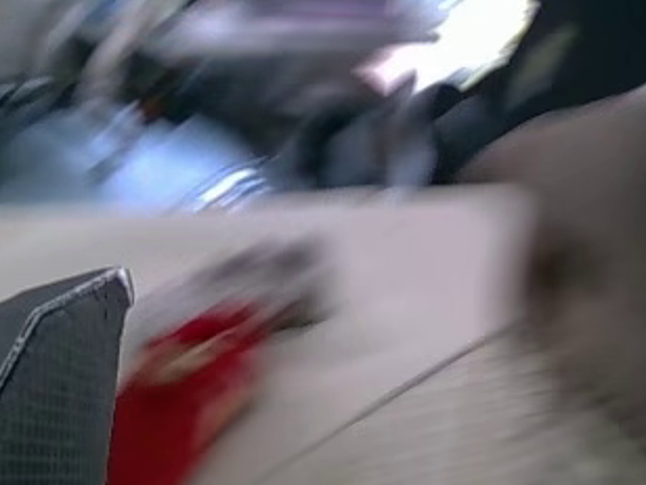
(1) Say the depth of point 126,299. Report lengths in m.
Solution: around 0.111 meters
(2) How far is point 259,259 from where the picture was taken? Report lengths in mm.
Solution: around 614 millimeters
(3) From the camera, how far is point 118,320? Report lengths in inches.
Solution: around 4.2 inches
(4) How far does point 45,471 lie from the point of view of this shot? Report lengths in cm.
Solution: around 7.6 centimeters
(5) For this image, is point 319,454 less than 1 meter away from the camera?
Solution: yes
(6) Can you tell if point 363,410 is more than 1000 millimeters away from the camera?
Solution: no
